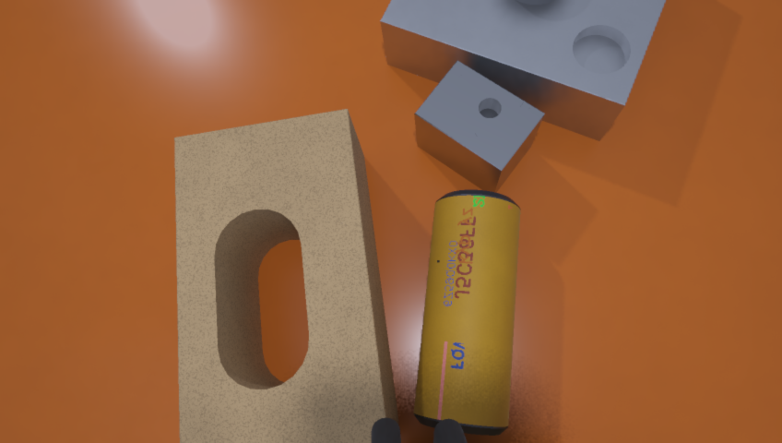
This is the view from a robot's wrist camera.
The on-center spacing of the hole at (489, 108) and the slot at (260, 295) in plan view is 6.8 inches.
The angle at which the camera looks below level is 73 degrees.
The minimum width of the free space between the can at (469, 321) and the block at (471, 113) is 0.5 inches.
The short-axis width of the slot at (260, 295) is 1.9 inches.
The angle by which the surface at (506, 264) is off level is 44 degrees.
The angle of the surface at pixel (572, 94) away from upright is 0 degrees.
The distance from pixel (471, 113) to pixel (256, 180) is 5.3 inches.
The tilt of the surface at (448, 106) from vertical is 90 degrees.
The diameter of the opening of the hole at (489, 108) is 0.5 inches.
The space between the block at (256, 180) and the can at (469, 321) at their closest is 0.4 inches.
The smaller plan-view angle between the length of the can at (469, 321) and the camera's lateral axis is 83 degrees.
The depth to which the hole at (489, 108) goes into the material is 0.5 inches.
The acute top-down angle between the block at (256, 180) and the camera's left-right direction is 82 degrees.
